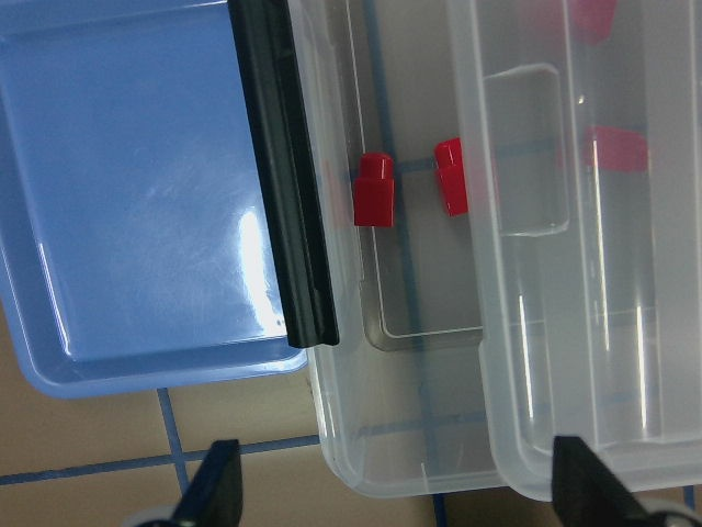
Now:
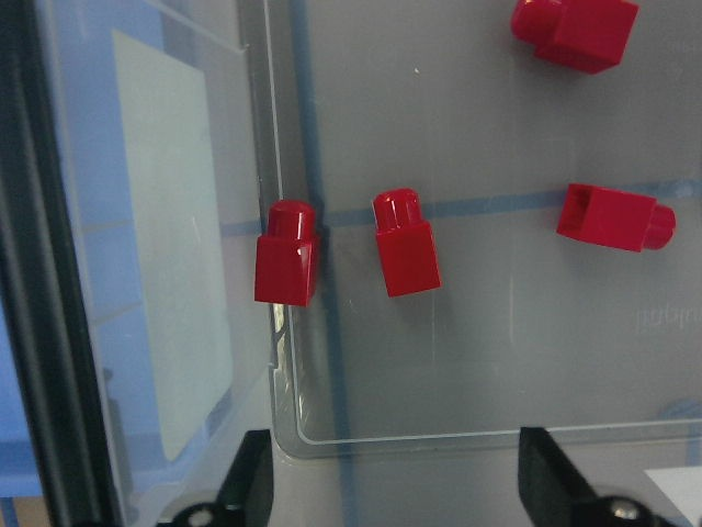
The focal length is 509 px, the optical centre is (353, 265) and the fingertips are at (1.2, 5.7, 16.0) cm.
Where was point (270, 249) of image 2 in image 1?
[363, 186]
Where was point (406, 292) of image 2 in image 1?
[462, 210]
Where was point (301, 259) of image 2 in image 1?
[386, 192]
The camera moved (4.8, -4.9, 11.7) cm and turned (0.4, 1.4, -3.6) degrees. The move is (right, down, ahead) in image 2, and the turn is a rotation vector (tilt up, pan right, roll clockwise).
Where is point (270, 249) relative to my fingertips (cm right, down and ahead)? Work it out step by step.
Same point in image 1: (363, 186)
Lens distortion: small
Corrected for the turn = (363, 186) rotated by (-0.4, -1.4, 3.6) degrees = (355, 190)
Disparity in x = 355 - 270 = 85 px
Pixels from centre = 355 - 353 = 2 px
Depth = (focal length · move right - pixels from centre · move ahead) / disparity = (509 · 4.8 - 2 · 11.7) / 85 = (2443.2 - 23.4) / 85 = 2419.8 / 85 = 28.5 cm
Right of the camera = (x - centre x) · depth / focal length = (270 - 353) · 28.5 / 509 = -4.6 cm
Down from the camera = (y - centre y) · depth / focal length = (249 - 265) · 28.5 / 509 = -0.9 cm
Offset = (right, down, depth) - fingertips = (-4.6, -0.9, 28.5) - (1.2, 5.7, 16.0) = (-5.8, -6.6, 12.5) cm
Between the fingers? no
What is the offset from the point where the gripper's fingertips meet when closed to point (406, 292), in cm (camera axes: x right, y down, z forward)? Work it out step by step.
Same point in image 1: (462, 210)
Lens distortion: small
Corrected for the turn = (462, 210) rotated by (-0.4, -1.4, 3.6) degrees = (452, 220)
Disparity in y = 220 - 292 = -72 px
Pixels from centre = 220 - 265 = -45 px
Depth = (focal length · move down - pixels from centre · move ahead) / disparity = (509 · (-4.9) - (-45) · 11.7) / (-72) = (-2494.1 - (-526.5)) / (-72) = -1967.6 / (-72) = 27.3 cm
Right of the camera = (x - centre x) · depth / focal length = (406 - 353) · 27.3 / 509 = 2.8 cm
Down from the camera = (y - centre y) · depth / focal length = (292 - 265) · 27.3 / 509 = 1.4 cm
Offset = (right, down, depth) - fingertips = (2.8, 1.4, 27.3) - (1.2, 5.7, 16.0) = (1.6, -4.3, 11.3) cm
Between the fingers? no
